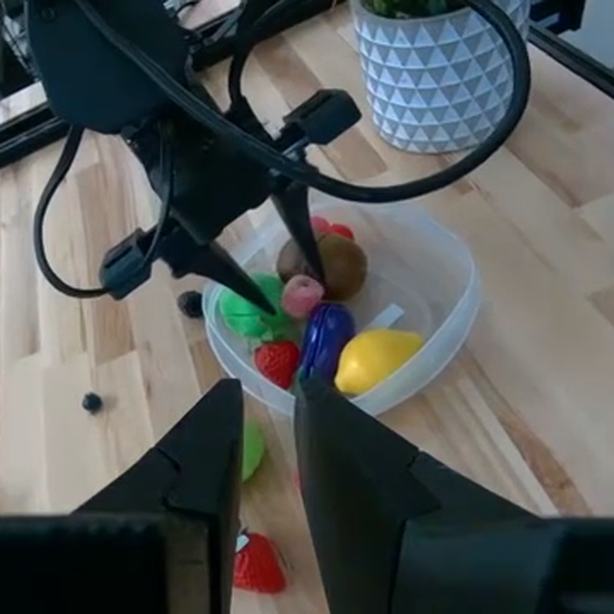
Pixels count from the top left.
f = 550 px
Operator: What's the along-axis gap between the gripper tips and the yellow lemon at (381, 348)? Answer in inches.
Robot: 8.2 in
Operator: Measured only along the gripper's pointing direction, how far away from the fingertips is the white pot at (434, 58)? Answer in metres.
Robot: 0.351 m
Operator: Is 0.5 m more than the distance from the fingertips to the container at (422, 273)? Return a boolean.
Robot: true
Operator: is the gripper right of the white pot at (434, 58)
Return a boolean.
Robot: false
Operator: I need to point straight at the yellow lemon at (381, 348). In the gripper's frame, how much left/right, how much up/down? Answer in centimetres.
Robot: 8.1 cm right and 7.8 cm down
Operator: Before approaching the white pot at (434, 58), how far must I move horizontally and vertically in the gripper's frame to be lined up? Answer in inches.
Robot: 5.6 in right and 3.7 in up
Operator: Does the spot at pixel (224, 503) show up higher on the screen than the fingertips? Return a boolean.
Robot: false
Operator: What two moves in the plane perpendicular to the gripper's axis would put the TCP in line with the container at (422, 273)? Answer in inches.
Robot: 5.3 in right and 2.3 in down
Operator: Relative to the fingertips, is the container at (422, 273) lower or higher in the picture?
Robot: higher
